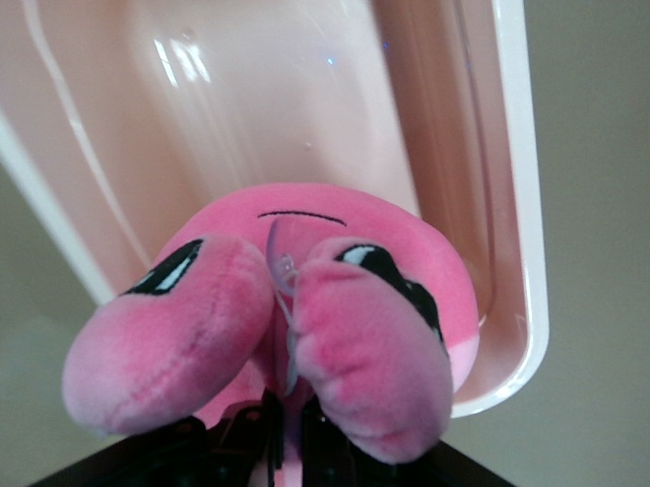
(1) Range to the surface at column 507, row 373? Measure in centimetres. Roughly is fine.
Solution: Roughly 24cm from the viewpoint.
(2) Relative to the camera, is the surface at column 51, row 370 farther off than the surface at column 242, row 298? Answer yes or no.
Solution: Yes.
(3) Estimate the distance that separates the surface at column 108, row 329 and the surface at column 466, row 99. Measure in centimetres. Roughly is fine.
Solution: About 24cm.
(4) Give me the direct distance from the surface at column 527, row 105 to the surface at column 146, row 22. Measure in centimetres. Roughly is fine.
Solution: They're about 26cm apart.
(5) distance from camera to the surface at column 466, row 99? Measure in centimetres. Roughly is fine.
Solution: 25cm or so.
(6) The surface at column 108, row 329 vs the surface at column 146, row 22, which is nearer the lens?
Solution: That's the surface at column 108, row 329.
